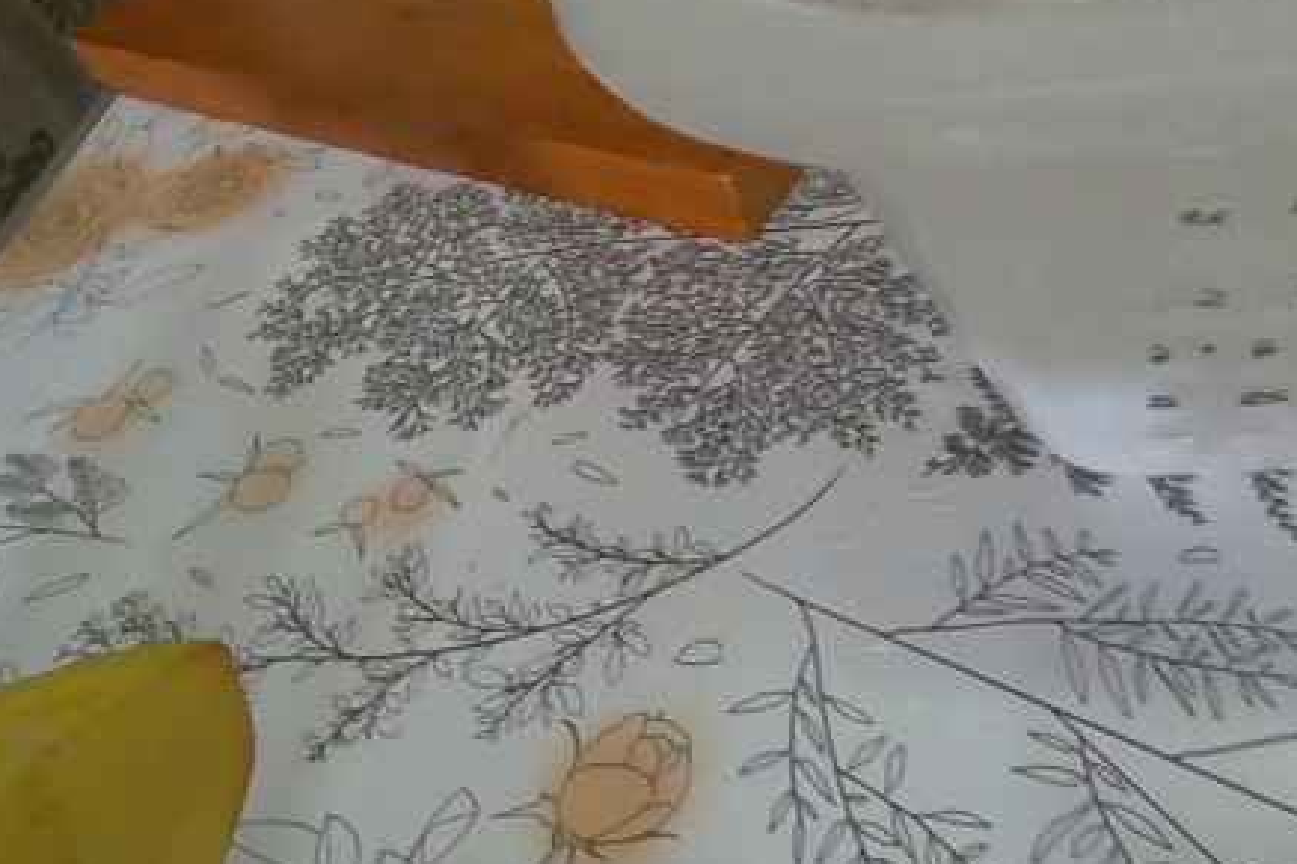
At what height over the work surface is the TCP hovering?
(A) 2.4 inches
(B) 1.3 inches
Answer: A
